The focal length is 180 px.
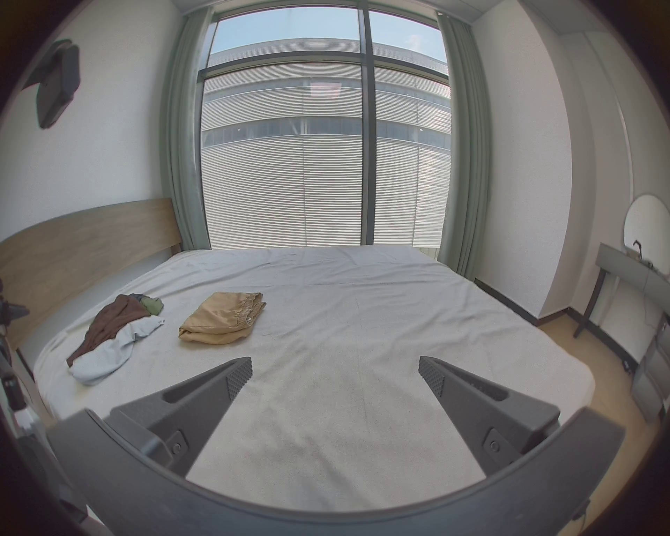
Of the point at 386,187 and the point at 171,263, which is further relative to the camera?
the point at 386,187

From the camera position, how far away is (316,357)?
15.95 inches

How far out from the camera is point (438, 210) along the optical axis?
141.1cm

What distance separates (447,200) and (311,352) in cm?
156.3

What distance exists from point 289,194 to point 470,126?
5.458 ft

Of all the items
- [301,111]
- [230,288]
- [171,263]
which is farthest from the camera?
[301,111]

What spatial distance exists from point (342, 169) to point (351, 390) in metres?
1.455

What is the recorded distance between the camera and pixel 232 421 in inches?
9.64

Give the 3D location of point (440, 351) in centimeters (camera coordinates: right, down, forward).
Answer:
(27.1, 21.4, 39.8)

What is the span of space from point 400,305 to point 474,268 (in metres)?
1.406

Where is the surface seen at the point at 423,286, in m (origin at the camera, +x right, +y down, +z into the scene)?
(0.398, 0.081, 0.754)

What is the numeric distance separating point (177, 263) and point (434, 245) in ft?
6.822

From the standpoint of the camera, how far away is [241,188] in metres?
1.306

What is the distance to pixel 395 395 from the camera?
0.994 feet

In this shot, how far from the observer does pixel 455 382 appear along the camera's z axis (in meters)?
0.060

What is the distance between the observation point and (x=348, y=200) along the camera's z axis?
1423 millimetres

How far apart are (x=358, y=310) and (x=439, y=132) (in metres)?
1.640

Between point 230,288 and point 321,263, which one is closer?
point 230,288

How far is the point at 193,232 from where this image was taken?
48.80 inches

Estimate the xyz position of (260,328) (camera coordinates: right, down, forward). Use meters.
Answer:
(-0.222, 0.180, 0.501)

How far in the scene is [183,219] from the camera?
1176 millimetres

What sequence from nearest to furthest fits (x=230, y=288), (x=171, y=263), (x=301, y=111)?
(x=230, y=288) → (x=171, y=263) → (x=301, y=111)

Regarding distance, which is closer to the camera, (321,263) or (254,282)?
(254,282)
